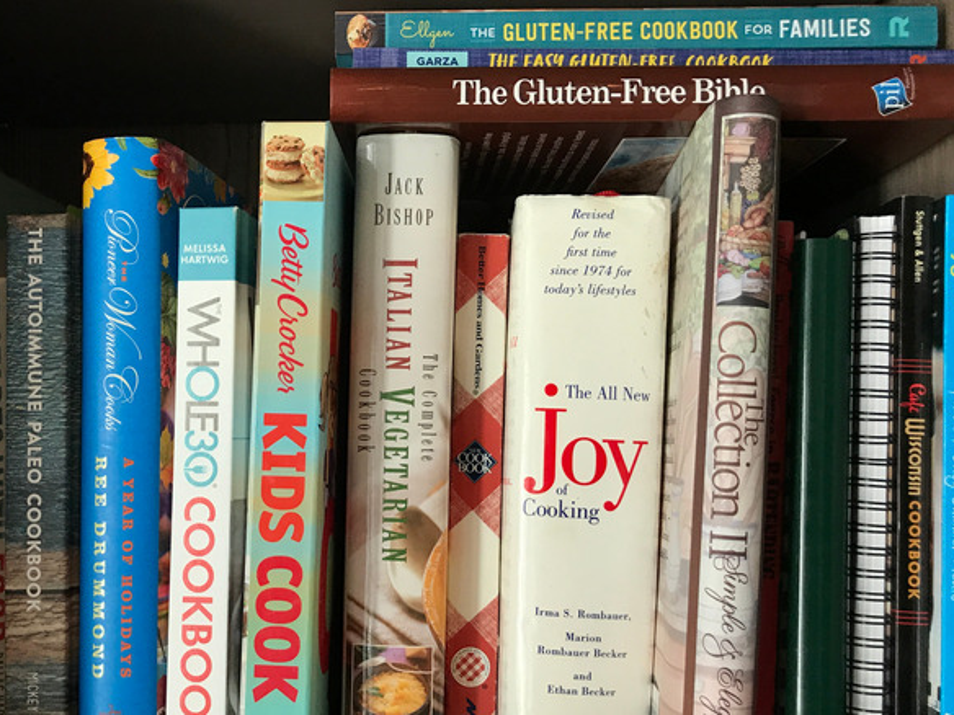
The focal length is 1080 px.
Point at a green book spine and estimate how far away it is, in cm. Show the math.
Position in the image: (817, 480)
Edge pixels: (814, 712), (824, 239)
Apparent size = sqrt((824 - 814)**2 + (712 - 239)**2) = 473 px
Physical size ~ 17.8 cm
Distance from the camera = focal length * physical size / apparent size = 1080 * 17.8 / 473 = 40.6 cm
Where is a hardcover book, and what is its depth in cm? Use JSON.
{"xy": [654, 118], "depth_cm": 41.9}
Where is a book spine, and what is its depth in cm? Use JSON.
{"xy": [644, 93], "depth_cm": 41.7}
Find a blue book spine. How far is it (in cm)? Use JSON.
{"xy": [642, 57], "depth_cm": 43.8}
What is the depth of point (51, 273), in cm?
43.1
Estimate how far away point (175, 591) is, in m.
0.413
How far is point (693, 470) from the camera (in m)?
0.387
